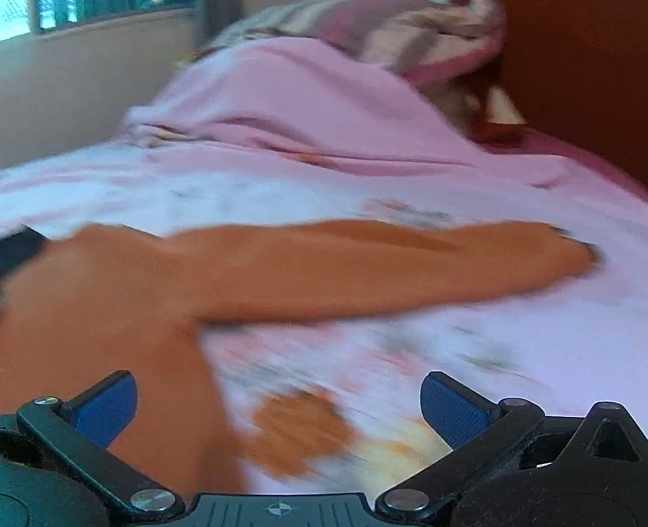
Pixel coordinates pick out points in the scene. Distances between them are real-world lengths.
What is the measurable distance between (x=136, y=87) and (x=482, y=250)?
1647 millimetres

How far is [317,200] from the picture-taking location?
45.8cm

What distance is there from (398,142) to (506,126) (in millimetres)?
302

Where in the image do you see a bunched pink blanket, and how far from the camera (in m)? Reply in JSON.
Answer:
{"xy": [310, 114], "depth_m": 0.597}

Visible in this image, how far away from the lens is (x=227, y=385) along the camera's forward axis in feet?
0.73

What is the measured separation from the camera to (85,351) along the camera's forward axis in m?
0.23

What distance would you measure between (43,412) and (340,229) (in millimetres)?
323

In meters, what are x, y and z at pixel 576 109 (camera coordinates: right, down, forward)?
(0.455, -0.272, 0.637)

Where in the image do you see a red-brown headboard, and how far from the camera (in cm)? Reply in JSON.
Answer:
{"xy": [599, 74], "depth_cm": 56.5}

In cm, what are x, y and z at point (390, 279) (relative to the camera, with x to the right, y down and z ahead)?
(4.8, 1.1, 31.1)

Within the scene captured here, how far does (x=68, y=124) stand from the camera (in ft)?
4.82

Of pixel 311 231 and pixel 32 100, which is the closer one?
pixel 311 231

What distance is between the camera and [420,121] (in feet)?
1.97

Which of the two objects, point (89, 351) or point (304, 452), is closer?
point (304, 452)

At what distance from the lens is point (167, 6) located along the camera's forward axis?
58.08 inches

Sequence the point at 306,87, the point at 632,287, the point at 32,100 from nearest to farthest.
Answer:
the point at 632,287, the point at 306,87, the point at 32,100

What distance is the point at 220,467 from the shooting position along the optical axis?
0.546 feet

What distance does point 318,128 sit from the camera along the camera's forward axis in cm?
59.3

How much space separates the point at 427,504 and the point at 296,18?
812mm
